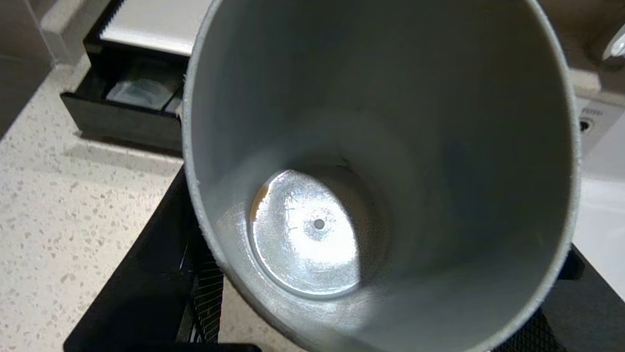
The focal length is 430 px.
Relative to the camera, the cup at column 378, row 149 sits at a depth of 5 inches.
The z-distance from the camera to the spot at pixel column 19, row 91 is 16 inches.
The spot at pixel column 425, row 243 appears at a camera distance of 4 inches.
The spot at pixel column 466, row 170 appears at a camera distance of 4 inches.
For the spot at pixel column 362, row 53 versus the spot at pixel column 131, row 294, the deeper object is the spot at pixel column 362, row 53.
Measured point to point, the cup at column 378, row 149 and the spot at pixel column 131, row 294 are 3 inches apart.
